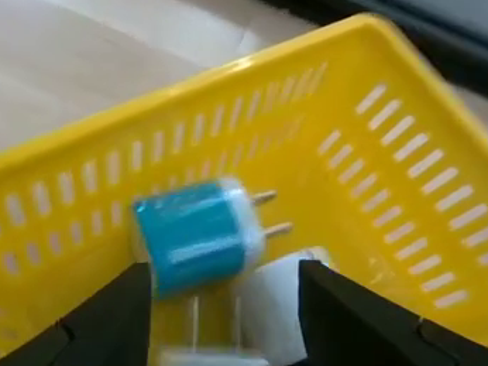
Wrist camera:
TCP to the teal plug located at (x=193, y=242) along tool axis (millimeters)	25
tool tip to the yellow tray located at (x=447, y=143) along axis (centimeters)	4.7
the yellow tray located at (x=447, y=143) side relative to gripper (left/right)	right
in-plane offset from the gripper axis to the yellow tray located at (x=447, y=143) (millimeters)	right by 71, then up by 24
